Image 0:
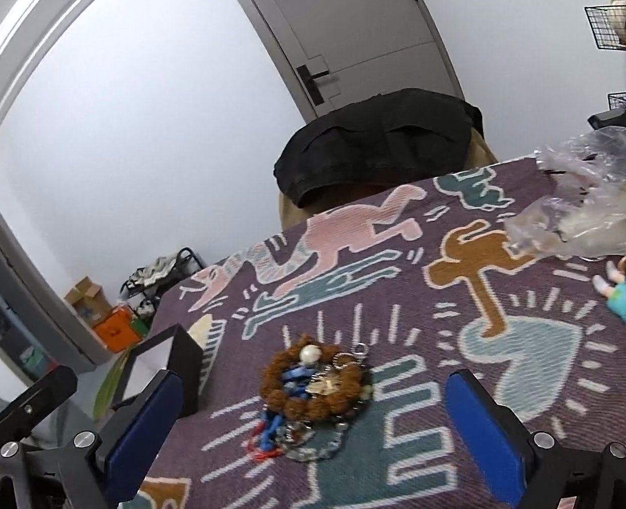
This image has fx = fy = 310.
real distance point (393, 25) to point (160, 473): 1898 millimetres
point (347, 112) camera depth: 704 millimetres
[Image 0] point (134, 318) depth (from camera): 2134 millimetres
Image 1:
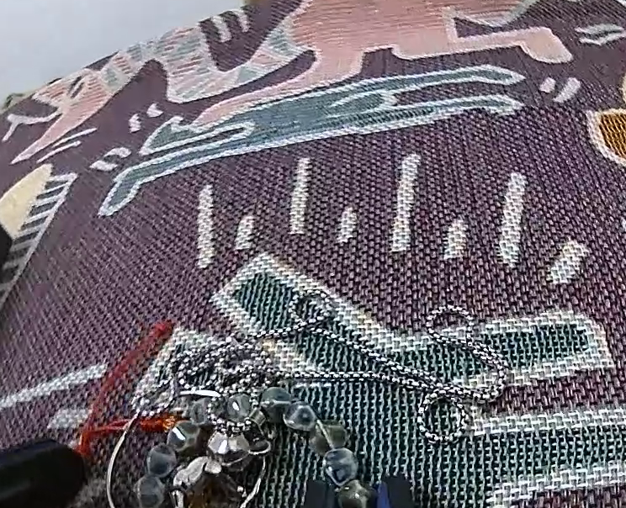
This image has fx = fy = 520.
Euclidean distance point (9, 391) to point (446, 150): 214 millimetres
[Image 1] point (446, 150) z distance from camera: 220 millimetres
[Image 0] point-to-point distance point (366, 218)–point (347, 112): 356 millimetres
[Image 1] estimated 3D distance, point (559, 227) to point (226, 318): 123 millimetres
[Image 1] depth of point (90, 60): 1646 millimetres
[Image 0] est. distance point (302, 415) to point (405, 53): 1751 millimetres
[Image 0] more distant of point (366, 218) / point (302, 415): point (366, 218)
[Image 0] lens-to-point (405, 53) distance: 1381 millimetres
